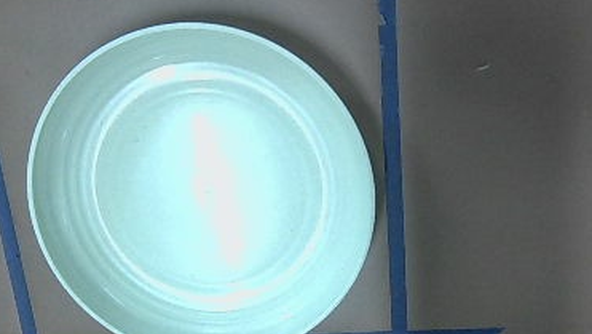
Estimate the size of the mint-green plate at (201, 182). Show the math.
Real span ≈ 19.5 cm
Edge pixels: (76, 67), (324, 315)
Span in pixels = √((324 - 76)² + (315 - 67)²) = 351 px
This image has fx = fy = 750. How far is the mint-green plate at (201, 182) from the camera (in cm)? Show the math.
Distance = focal length · real span / span in pixels = 750 · 19.5 / 351 = 41.7 cm
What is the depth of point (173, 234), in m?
0.444
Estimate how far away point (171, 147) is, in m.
0.427
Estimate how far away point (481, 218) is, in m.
0.436
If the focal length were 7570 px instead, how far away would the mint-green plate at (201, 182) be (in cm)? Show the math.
Distance = focal length · real span / span in pixels = 7570 · 19.5 / 351 = 420.6 cm
